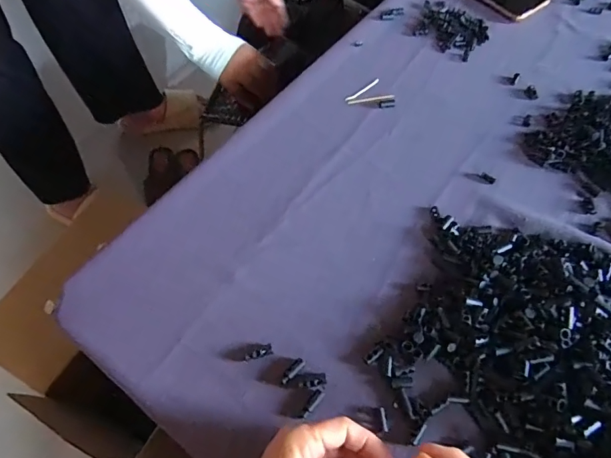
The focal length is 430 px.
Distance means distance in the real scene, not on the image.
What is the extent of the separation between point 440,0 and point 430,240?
41.8cm

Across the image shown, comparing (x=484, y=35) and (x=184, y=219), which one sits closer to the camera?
(x=184, y=219)

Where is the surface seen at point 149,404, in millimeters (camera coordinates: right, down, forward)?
(-129, 145, 355)

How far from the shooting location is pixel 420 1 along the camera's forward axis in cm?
63.0

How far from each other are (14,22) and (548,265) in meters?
1.13

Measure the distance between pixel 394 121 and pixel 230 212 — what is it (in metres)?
0.23

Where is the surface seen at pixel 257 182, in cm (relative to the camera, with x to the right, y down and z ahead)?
(-5.1, -5.0, 45.3)

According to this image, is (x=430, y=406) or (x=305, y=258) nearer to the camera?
(x=430, y=406)

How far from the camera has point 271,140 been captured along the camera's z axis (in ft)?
1.59

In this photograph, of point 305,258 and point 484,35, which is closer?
point 305,258

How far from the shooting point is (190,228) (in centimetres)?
41.9

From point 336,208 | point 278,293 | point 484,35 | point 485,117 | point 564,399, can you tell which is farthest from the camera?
point 484,35

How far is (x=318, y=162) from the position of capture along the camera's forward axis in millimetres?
478

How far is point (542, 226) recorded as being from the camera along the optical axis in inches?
16.60

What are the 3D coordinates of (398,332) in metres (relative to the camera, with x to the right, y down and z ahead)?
(0.081, 0.090, 0.369)

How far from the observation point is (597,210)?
1.426 feet

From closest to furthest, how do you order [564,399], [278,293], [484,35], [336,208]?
[564,399]
[278,293]
[336,208]
[484,35]

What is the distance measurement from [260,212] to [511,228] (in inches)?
10.01

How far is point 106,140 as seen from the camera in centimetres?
118.1

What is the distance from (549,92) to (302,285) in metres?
0.40

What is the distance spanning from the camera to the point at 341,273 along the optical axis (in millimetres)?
410

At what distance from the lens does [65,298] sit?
0.40m

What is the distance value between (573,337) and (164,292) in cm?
34.9
